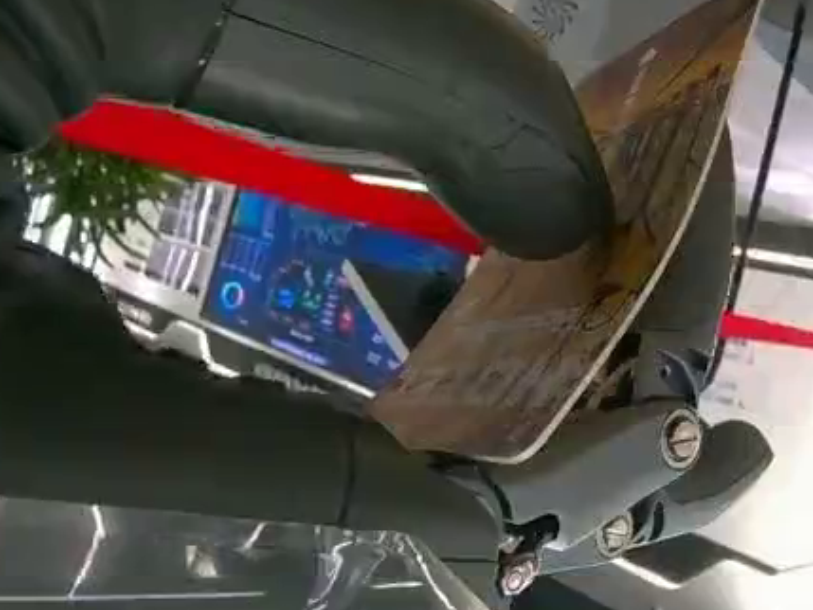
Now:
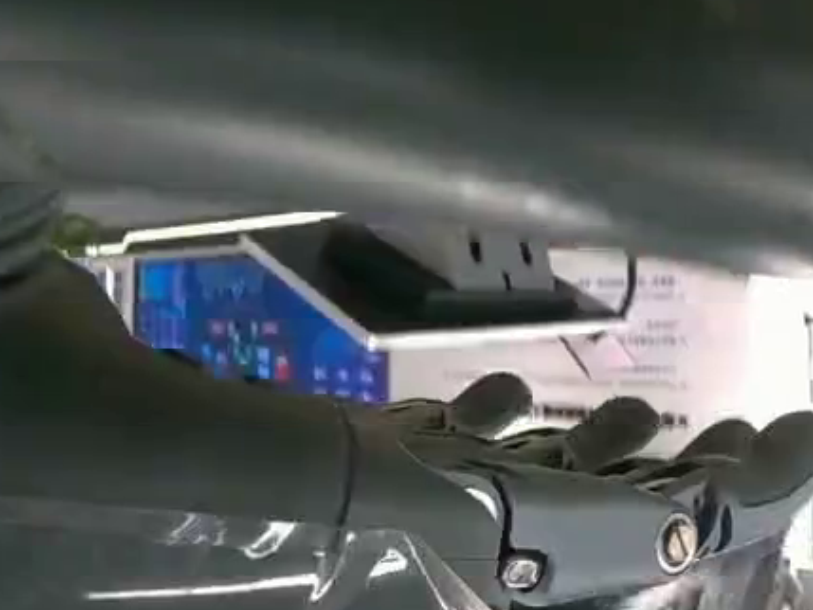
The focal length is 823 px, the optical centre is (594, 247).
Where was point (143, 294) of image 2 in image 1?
[236, 218]
